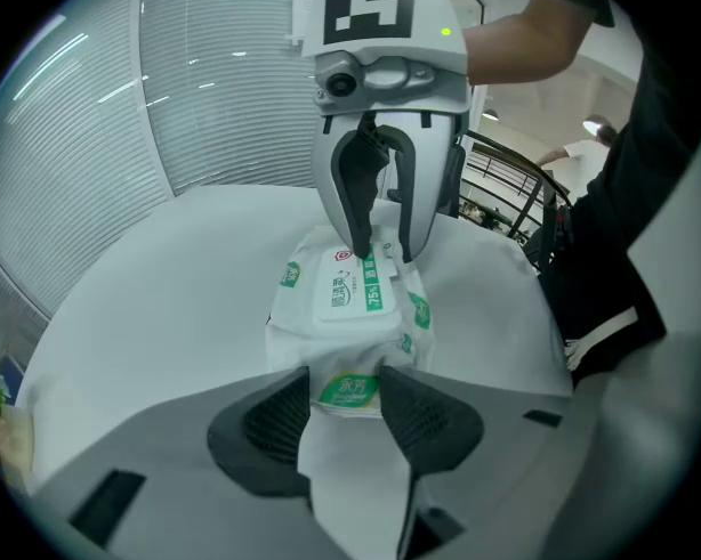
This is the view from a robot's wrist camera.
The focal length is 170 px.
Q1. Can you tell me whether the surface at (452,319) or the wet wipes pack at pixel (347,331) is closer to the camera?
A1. the wet wipes pack at pixel (347,331)

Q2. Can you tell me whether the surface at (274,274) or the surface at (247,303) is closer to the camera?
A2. the surface at (247,303)

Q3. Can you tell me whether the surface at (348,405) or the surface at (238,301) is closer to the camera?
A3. the surface at (348,405)

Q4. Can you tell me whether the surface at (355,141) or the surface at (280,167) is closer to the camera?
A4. the surface at (355,141)

